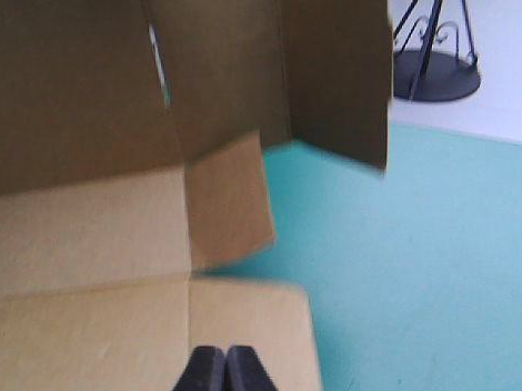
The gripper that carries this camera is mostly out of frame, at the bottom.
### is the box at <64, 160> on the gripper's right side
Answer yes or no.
No

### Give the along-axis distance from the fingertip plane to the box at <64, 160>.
~321 millimeters

